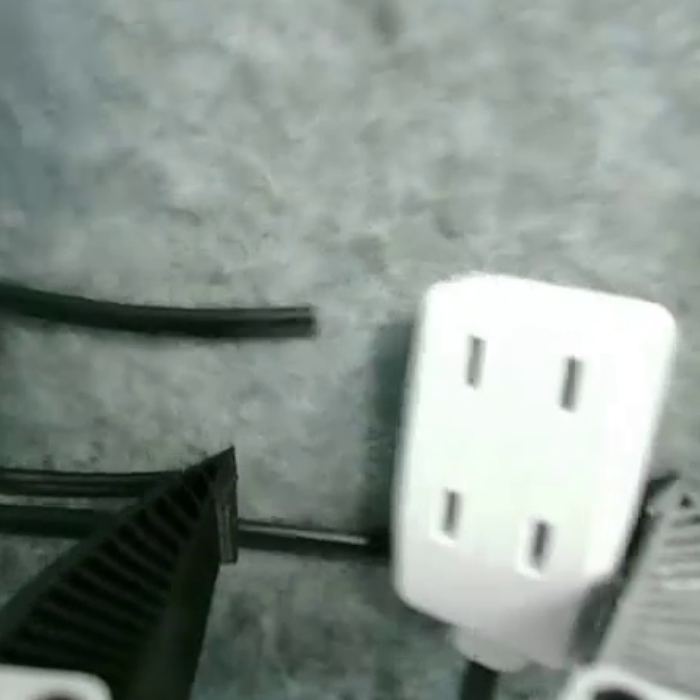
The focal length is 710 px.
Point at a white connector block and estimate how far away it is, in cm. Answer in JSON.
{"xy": [540, 380], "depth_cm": 9.0}
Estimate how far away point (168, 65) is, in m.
0.110
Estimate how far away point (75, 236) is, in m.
0.121
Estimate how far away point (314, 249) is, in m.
0.114
